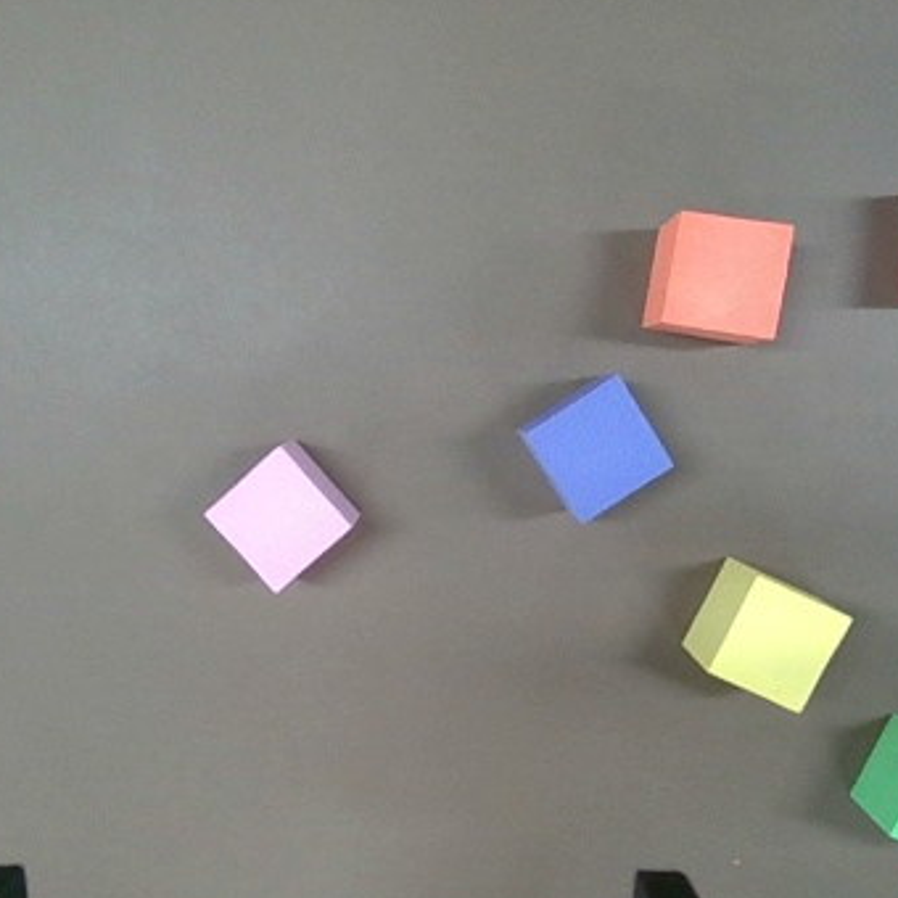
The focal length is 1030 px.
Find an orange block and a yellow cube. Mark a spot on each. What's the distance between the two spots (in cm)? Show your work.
Orange block: pixel (717, 278), depth ≈ 55.0 cm
Yellow cube: pixel (764, 635), depth ≈ 57.8 cm
Gap in the image plane ≈ 19.8 cm
Depth gap = 57.8 − 55.0 = 2.8 cm
Total distance = √(gap in the image plane² + depth gap²) = √(19.8² + 2.8²) = 20.0 cm
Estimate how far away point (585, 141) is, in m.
0.60
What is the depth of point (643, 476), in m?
0.57
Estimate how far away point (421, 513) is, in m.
0.64
